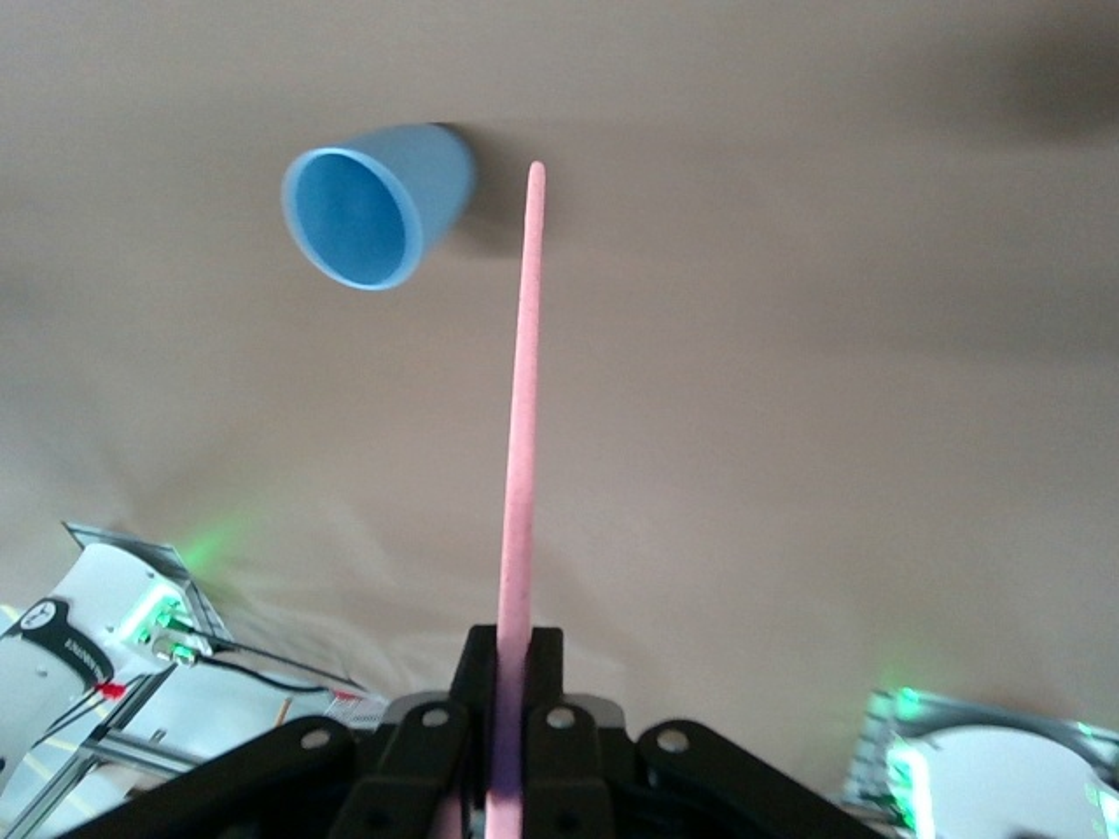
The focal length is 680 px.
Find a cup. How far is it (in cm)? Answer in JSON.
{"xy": [371, 201], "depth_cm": 42.9}
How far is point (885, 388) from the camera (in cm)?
44.1
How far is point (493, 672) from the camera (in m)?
0.139
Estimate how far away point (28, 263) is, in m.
0.619
